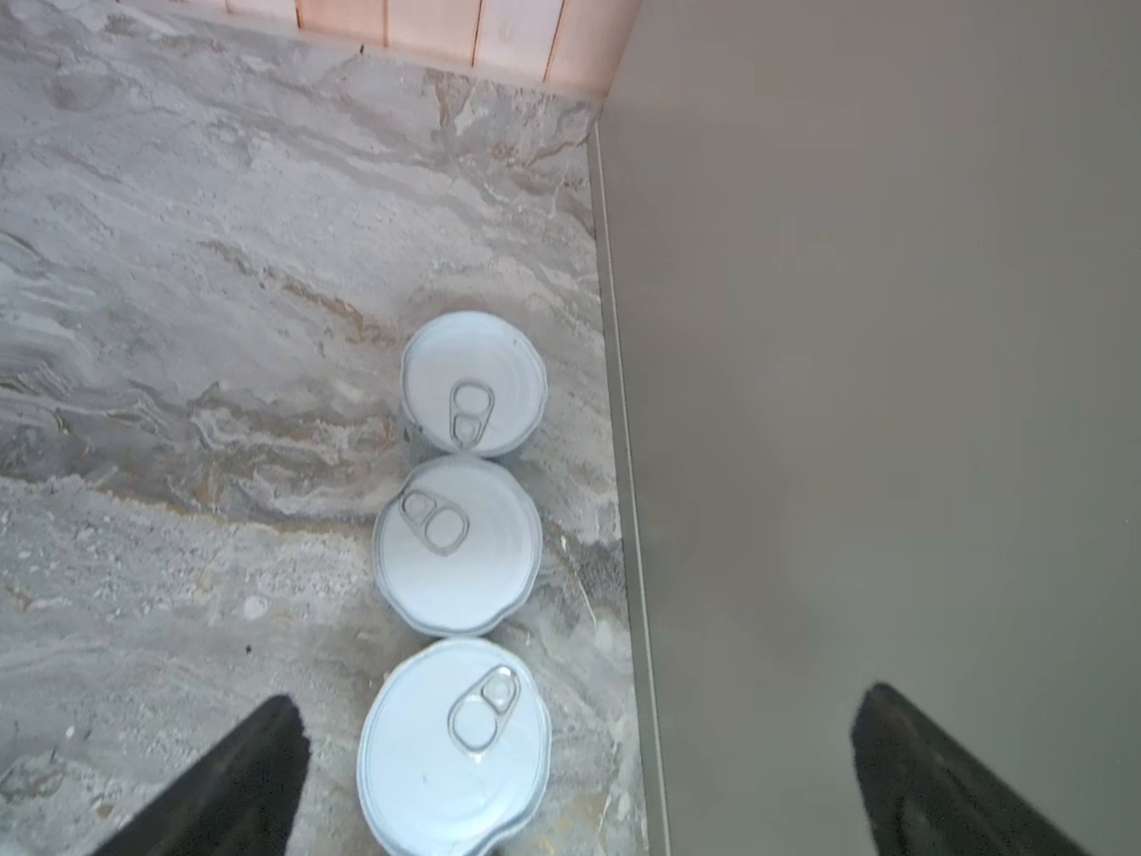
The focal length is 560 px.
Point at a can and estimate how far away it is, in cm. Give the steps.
Pixel: (451, 770)
Edges: (390, 675), (514, 833)
Apparent span = sqrt((514 - 390)^2 + (833 - 675)^2) = 201 px
True span: about 7.4 cm
Depth = focal length * true span / apparent span = 560 * 7.4 / 201 = 20.6 cm
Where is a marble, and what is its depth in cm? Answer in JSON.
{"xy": [138, 225], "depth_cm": 32.9}
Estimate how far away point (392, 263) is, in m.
0.37
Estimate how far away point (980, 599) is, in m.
0.13
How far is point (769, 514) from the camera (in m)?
0.21
